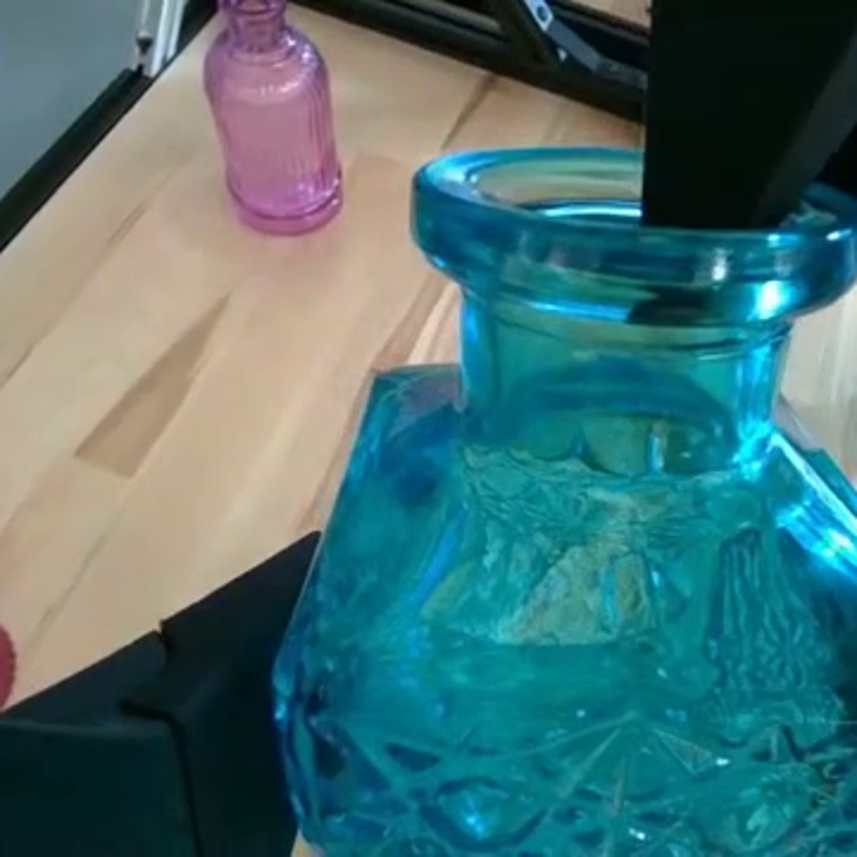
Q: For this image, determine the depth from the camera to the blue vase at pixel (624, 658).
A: 3 inches
